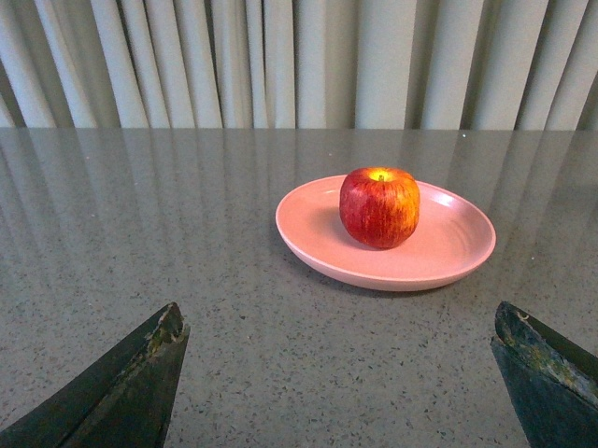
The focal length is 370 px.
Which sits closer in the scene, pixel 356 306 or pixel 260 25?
pixel 356 306

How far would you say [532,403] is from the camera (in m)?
0.084

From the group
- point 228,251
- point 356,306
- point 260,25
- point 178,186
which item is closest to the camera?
point 356,306

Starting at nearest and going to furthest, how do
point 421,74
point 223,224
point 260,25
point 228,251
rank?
point 228,251
point 223,224
point 260,25
point 421,74

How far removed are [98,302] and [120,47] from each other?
21.10 inches

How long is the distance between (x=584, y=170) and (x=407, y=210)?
409mm

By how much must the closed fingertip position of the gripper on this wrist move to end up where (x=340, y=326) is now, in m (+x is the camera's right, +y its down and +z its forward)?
(0.020, 0.045, 0.154)

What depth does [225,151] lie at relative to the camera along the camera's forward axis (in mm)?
590

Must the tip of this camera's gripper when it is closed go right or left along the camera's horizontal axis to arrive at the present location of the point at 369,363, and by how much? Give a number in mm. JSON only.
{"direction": "right", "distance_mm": 34}

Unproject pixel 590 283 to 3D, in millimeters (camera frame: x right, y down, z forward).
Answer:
(237, 44, 301)

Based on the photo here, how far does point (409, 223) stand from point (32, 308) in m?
0.294

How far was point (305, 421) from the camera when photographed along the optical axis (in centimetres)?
19.4

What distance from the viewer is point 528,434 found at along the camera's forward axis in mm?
86

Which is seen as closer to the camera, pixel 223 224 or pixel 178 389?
pixel 178 389

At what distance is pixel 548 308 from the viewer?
0.273 meters

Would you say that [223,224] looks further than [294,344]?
Yes

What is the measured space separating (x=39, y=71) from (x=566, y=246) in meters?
0.851

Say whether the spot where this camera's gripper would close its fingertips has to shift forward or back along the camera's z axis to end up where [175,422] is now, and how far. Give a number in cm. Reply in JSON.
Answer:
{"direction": "forward", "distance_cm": 9.2}

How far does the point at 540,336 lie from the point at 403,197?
0.729 feet

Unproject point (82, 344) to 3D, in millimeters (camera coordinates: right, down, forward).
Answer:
(-140, 75, 239)

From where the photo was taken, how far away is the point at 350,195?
0.310 meters

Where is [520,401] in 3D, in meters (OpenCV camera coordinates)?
(0.053, 0.041, 0.087)

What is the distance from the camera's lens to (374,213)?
11.74 inches

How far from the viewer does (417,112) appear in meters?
0.735

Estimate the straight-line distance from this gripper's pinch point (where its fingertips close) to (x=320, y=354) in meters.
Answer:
0.144

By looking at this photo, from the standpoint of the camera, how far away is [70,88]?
672 millimetres

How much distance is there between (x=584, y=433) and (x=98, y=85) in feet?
2.672
